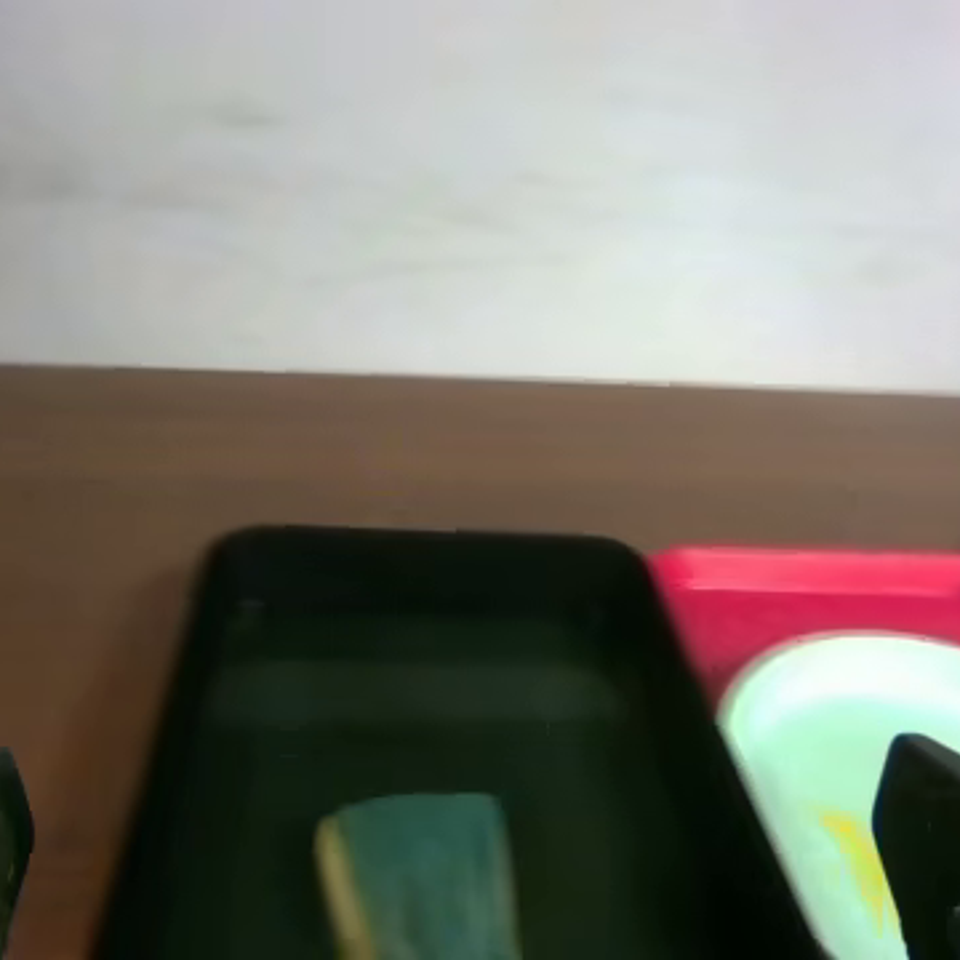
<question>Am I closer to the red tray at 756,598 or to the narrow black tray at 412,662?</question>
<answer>The narrow black tray</answer>
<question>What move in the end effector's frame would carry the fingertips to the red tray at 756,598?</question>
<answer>14.5 cm to the right, then 16.6 cm down, then 28.6 cm forward</answer>
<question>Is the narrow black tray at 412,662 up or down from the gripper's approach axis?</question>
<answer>Down</answer>
